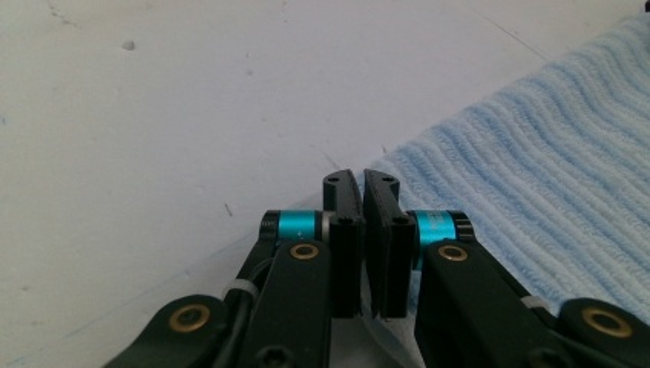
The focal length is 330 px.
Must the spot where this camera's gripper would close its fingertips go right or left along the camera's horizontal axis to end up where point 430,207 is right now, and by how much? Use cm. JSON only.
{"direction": "right", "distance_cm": 2.4}

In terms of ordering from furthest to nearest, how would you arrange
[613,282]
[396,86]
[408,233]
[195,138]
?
[396,86] → [195,138] → [613,282] → [408,233]

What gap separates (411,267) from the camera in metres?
0.079

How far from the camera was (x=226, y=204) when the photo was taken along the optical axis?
117 mm

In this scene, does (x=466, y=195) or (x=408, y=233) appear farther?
(x=466, y=195)

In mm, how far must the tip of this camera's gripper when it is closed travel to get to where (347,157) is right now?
28

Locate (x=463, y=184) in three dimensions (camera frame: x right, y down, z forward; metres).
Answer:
(0.048, 0.000, 0.114)

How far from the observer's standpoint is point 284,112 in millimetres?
144

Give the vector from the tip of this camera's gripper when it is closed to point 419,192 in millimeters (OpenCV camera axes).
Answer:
(22, -5, -3)

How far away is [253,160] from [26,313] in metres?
0.080

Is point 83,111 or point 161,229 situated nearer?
point 161,229

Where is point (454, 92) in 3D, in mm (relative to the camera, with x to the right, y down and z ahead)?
(63, -45, 163)

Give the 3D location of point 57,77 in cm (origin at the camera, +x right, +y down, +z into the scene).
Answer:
(-11.5, -4.6, 14.2)

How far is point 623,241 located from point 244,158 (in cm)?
13.5

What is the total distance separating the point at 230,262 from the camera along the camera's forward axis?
0.106 m

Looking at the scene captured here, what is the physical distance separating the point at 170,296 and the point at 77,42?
135 mm

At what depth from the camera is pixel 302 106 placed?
0.482 feet

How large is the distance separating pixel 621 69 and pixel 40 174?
0.276 meters

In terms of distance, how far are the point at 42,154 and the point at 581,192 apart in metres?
0.197

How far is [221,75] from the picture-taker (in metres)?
0.153

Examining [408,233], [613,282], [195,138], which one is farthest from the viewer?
[195,138]

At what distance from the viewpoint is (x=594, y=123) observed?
159 mm

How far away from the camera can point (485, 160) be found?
0.411 ft

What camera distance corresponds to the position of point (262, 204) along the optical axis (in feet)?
0.388

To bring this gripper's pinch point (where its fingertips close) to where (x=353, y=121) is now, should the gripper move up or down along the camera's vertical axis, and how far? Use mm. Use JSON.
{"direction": "up", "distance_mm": 35}

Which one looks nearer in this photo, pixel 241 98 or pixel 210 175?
pixel 210 175

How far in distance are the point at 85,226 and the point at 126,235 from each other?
0.014m
